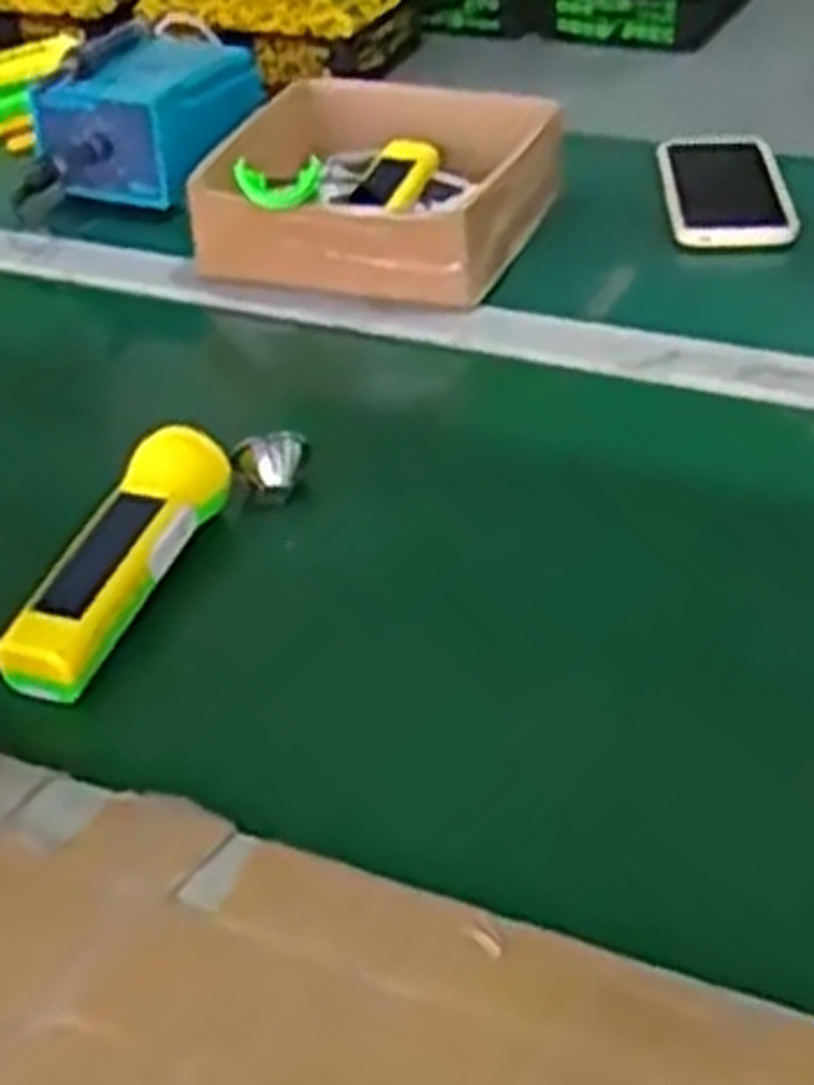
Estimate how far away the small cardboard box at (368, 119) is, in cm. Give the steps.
Edges: (192, 172), (549, 207)
Physical size ~ 25.0 cm
Size in the image = sqrt((549 - 192)**2 + (207 - 172)**2) = 359 px
Focal length ~ 1470 px
Depth = focal length * physical size / size in the image = 1470 * 25.0 / 359 = 102.4 cm
